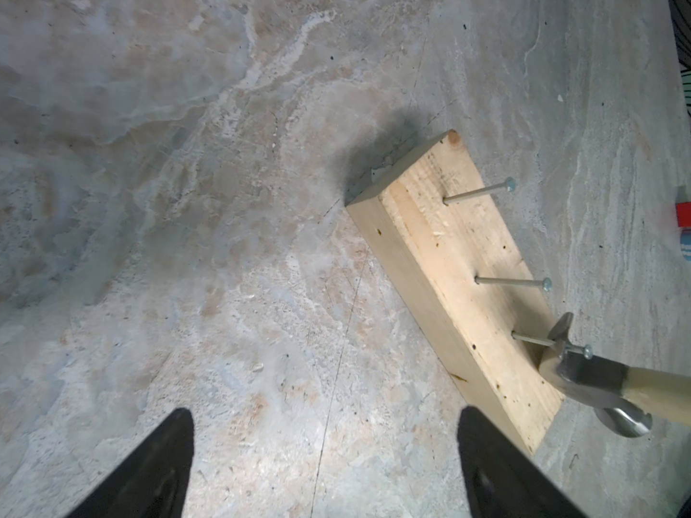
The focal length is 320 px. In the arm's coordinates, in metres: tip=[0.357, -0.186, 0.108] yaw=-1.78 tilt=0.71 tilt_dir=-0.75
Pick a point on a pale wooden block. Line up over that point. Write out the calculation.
Pale wooden block: at (458, 281)
Where the gripper would land: (254, 350)
Error right in the picture: about 0.120 m
Error up in the picture: about 0.037 m
Picture right, in the arm's axes = (cos(yaw), sin(yaw)) = (cos(-1.78), sin(-1.78)) = (-0.208, -0.978)
Picture up, in the arm's axes = (-sin(yaw), cos(yaw)) = (0.978, -0.208)
Move = error right * picture right + error up * picture up = 0.120 * (-0.208, -0.978) + 0.037 * (0.978, -0.208) = (0.011, -0.125) m
Target = tip + move = (0.357, -0.186) + (0.011, -0.125) = (0.368, -0.311) m
Length of the move = sqrt(0.011^2 + (-0.125)^2) = 0.125 m
Lined up to begin with (within 0.02 m)? 0.125 >= 0.02, so no
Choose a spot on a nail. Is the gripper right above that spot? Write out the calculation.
Nail: at (538, 339)
Where the gripper would land: (254, 350)
Error right in the picture: about 0.177 m
Error up in the picture: about 0.002 m
Picture right, in the arm's axes = (cos(yaw), sin(yaw)) = (cos(-1.78), sin(-1.78)) = (-0.208, -0.978)
Picture up, in the arm's axes = (-sin(yaw), cos(yaw)) = (0.978, -0.208)
Move = error right * picture right + error up * picture up = 0.177 * (-0.208, -0.978) + 0.002 * (0.978, -0.208) = (-0.035, -0.174) m
Target = tip + move = (0.357, -0.186) + (-0.035, -0.174) = (0.322, -0.360) m
Length of the move = sqrt((-0.035)^2 + (-0.174)^2) = 0.177 m
Lined up (within 0.02 m)? 0.177 >= 0.02, so no
